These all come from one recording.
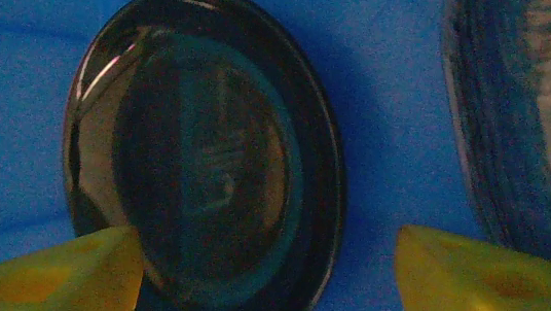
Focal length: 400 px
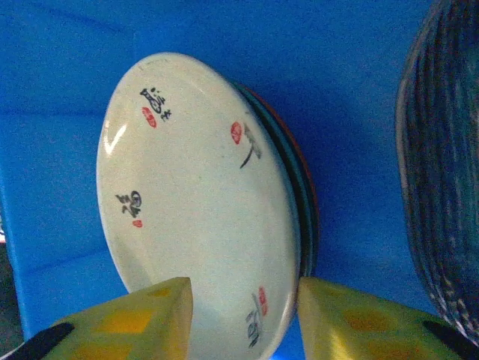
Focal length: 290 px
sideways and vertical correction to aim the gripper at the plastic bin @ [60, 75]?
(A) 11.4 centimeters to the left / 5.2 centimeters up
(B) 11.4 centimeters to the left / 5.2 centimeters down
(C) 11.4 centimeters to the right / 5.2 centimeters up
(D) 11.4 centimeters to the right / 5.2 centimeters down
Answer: (A) 11.4 centimeters to the left / 5.2 centimeters up
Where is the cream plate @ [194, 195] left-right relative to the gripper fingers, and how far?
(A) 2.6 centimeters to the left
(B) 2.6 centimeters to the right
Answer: (A) 2.6 centimeters to the left
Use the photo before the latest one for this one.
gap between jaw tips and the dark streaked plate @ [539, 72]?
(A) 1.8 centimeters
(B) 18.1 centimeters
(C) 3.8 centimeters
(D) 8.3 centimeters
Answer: (D) 8.3 centimeters
